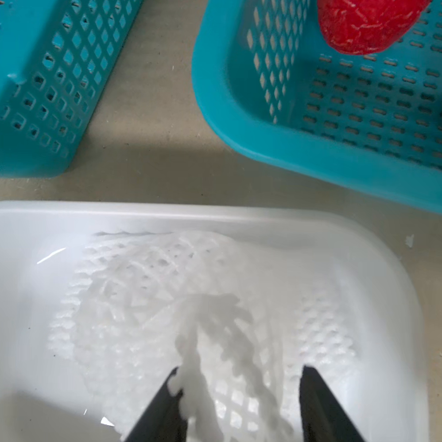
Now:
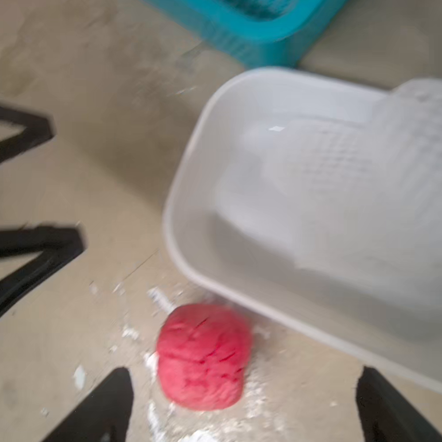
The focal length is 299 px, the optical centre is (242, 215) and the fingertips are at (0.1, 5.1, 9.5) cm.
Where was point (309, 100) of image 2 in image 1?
[75, 224]
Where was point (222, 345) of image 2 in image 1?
out of view
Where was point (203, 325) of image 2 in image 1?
out of view
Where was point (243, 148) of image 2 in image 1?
[32, 293]
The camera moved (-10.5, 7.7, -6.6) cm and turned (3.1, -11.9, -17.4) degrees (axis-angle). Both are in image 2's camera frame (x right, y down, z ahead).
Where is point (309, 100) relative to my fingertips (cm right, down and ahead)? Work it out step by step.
In image 1: (75, 224)
Lens distortion: small
Without the rotation = (75, 224) rotated by (-3.1, 11.9, 17.4) degrees = (150, 201)
Shift in x = 150 - 309 = -159 px
Pixels from centre = 150 - 242 = -92 px
Depth = (focal length * move right - pixels from centre * move ahead) / shift = (299 * (-10.5) - (-92) * (-6.6)) / (-159) = (-3139.5 - 607.2) / (-159) = -3746.7 / (-159) = 23.6 cm
Right of the camera ~ 5.3 cm
Down from the camera ~ -8.5 cm
Offset = (right, down, depth) - fingertips = (5.3, -8.5, 23.6) - (0.1, 5.1, 9.5) = (5.2, -13.6, 14.1) cm
If I closed now, would that point be between the fingertips? no
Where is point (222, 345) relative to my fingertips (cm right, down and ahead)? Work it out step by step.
In image 1: out of view, so can't triangulate
Depth ~ 20.2 cm
Right of the camera ~ -1.4 cm
Down from the camera ~ 8.2 cm
Offset = (right, down, depth) - fingertips = (-1.4, 8.2, 20.2) - (0.1, 5.1, 9.5) = (-1.5, 3.1, 10.7) cm
If I closed now, would that point be between the fingertips? no
